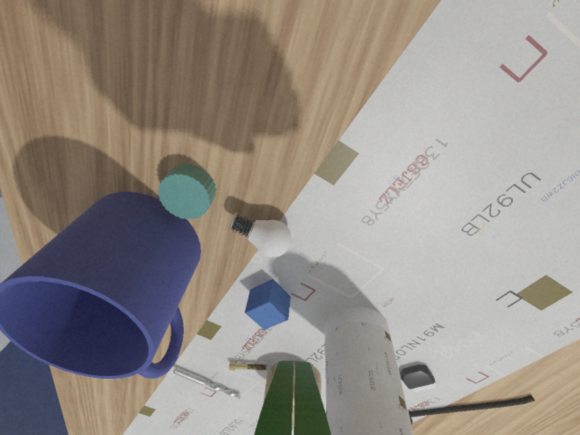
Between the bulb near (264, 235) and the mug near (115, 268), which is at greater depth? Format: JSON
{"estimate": "bulb"}

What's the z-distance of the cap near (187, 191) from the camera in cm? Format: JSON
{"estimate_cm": 19.3}

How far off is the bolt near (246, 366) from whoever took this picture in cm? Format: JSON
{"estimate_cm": 31.0}

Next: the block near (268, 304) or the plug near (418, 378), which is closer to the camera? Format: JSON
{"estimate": "block"}

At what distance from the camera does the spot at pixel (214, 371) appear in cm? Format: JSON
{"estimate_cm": 33.1}

